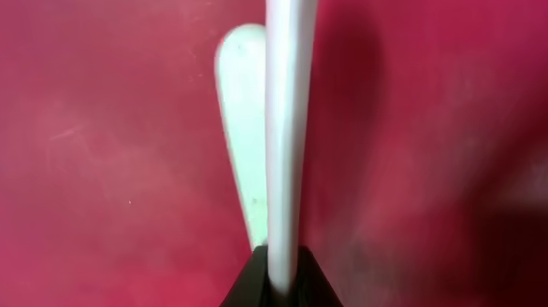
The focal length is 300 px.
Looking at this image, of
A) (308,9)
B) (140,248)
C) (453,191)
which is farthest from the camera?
(140,248)

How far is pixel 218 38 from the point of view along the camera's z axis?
85 mm

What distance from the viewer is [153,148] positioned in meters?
0.099

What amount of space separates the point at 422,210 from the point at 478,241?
0.020 m

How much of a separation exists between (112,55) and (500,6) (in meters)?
0.106

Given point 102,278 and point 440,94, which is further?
point 102,278

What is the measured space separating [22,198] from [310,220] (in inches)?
4.23

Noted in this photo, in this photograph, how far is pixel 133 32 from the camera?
0.088 meters

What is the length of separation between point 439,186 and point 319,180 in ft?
0.115

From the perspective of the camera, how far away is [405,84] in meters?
0.080

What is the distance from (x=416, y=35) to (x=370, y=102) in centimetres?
2.0

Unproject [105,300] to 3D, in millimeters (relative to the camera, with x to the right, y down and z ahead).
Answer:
(-69, 60, 125)

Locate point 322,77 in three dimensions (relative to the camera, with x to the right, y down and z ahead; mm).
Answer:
(13, -21, 82)

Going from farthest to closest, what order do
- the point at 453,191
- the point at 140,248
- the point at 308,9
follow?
the point at 140,248 > the point at 453,191 > the point at 308,9

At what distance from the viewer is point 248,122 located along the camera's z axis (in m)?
0.089

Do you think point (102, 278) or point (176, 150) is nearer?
point (176, 150)

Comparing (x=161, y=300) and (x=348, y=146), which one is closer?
(x=348, y=146)

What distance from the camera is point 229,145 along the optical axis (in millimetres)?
93

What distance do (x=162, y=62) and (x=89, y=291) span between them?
100mm

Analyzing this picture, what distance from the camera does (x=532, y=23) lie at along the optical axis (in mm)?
71

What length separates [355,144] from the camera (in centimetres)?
8.7

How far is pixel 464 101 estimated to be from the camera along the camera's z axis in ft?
0.260

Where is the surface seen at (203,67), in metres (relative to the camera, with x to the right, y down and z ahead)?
(-0.020, -0.025, 0.088)
